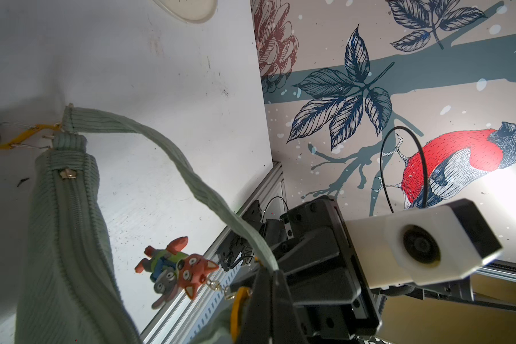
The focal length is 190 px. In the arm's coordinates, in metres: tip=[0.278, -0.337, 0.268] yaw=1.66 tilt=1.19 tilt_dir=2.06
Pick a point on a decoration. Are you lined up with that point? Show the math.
Decoration: at (175, 267)
Where the gripper would land if lowered vertically: (45, 211)
Offset right in the picture ≈ 0.007 m
Offset up in the picture ≈ -0.017 m
Picture right, in the arm's axes = (cos(yaw), sin(yaw)) = (cos(1.66), sin(1.66)) = (-0.089, 0.996)
Picture up, in the arm's axes = (-sin(yaw), cos(yaw)) = (-0.996, -0.089)
Move = offset right × picture right + offset up × picture up = 0.007 × (-0.089, 0.996) + (-0.017) × (-0.996, -0.089) = (0.016, 0.008) m
New position = tip + move = (0.278, -0.337) + (0.016, 0.008) = (0.294, -0.329) m
Length of the move = √(0.016² + 0.008²) = 0.018 m
Lined up (within 0.02 m)? 0.018 < 0.02, so yes
